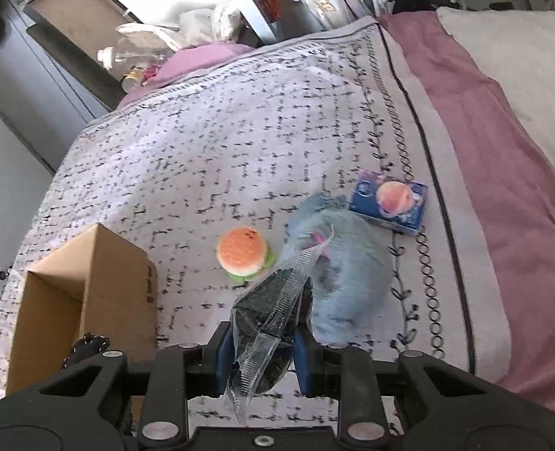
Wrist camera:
[request] Does the camera see the spot at pixel column 304, row 379 from a shorter distance than the spot at pixel column 163, row 265? (Y/N)
[reply] Y
[request] Is the spot at pixel column 496, row 169 further back in the scene than the spot at pixel column 293, row 198? (Y/N)
[reply] N
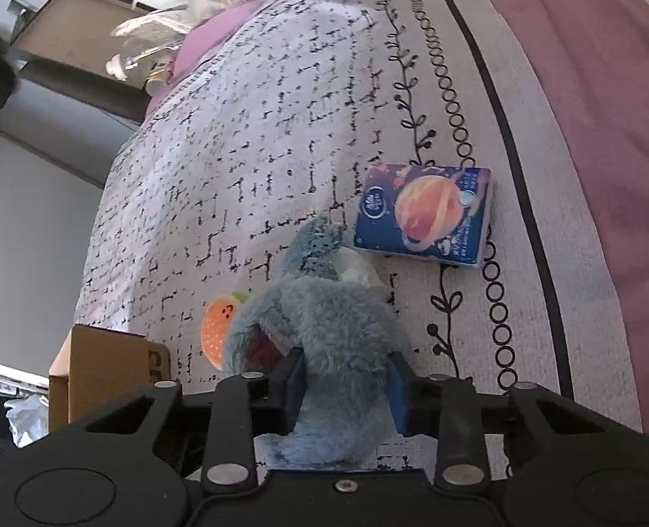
[request] Does the camera see the spot at pixel column 97, row 21 from a shorter distance than the spot at pixel column 571, row 116? (Y/N)
[reply] N
[request] Is the spot at pixel column 254, row 312 further back in the scene than the spot at pixel column 391, row 170? (Y/N)
[reply] N
